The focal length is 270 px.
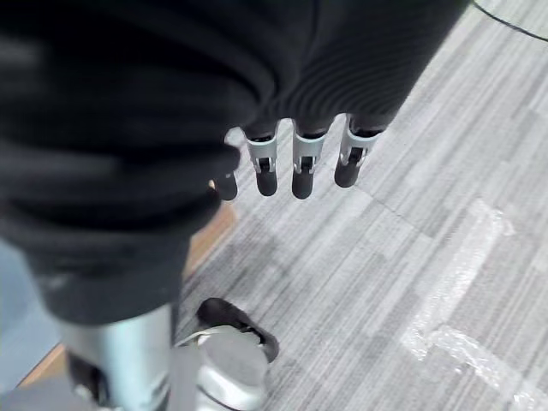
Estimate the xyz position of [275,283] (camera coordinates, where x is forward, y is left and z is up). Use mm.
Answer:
(594, -32, -145)

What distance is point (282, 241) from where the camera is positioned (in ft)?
2.020

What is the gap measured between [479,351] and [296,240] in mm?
425

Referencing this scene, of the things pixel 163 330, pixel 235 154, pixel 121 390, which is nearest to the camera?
pixel 235 154

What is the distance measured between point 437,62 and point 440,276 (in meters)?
0.549

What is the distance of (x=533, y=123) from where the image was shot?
2.135 ft

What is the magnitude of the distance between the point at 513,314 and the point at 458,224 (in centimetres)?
20.9

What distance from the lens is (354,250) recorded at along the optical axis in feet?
1.991

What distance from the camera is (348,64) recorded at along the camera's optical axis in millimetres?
64

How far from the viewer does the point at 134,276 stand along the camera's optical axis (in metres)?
0.063

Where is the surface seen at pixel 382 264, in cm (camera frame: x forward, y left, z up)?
(59.5, -26.7, -10.1)

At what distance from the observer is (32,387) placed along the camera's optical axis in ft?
0.644

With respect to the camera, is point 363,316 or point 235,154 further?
point 363,316

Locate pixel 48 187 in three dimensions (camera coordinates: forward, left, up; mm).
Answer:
(49, 38, 6)

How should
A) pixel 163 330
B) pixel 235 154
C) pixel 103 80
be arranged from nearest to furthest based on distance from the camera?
pixel 103 80
pixel 235 154
pixel 163 330

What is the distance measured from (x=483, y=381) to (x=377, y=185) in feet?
1.465

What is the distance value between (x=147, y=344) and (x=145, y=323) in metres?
0.027

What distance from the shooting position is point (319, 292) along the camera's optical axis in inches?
23.11

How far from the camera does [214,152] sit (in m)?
0.059

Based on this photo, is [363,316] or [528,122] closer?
[363,316]

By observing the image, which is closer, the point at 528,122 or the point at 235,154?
the point at 235,154

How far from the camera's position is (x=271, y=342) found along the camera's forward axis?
19.54 inches
